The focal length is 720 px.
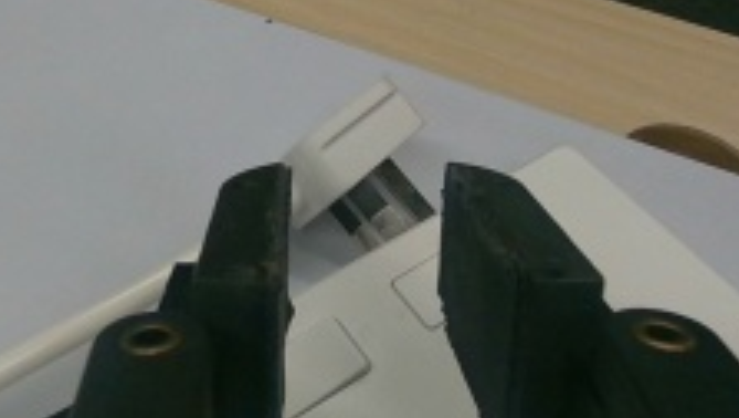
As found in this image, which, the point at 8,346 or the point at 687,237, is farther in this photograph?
the point at 687,237

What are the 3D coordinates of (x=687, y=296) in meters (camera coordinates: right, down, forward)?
(0.067, 0.019, 0.160)

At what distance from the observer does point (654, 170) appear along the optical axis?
213 mm

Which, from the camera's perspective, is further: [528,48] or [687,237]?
[528,48]

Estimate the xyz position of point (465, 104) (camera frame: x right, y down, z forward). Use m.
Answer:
(0.029, -0.032, 0.225)

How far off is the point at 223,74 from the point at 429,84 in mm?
65

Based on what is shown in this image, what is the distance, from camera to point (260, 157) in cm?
20.6

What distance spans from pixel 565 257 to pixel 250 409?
38 millimetres

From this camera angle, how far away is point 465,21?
281mm

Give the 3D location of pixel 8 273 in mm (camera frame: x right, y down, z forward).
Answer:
(-92, 17, 176)

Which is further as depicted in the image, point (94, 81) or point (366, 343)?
point (94, 81)

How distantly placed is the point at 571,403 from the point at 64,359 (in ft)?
0.41

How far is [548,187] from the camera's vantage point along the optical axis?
0.574ft

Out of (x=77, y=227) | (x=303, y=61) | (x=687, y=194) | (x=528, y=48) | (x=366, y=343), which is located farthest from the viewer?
(x=528, y=48)

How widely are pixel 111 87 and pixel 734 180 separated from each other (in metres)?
0.18

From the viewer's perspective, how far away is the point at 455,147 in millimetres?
214

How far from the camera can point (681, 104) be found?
0.870 ft

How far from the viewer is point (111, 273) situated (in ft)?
0.59

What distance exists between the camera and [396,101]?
6.91 inches

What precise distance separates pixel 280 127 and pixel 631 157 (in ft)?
0.34

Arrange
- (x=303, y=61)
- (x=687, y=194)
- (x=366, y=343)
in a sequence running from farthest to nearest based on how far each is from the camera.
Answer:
(x=303, y=61) → (x=687, y=194) → (x=366, y=343)

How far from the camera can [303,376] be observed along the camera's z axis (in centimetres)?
14.0

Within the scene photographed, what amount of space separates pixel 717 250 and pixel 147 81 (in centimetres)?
17.0
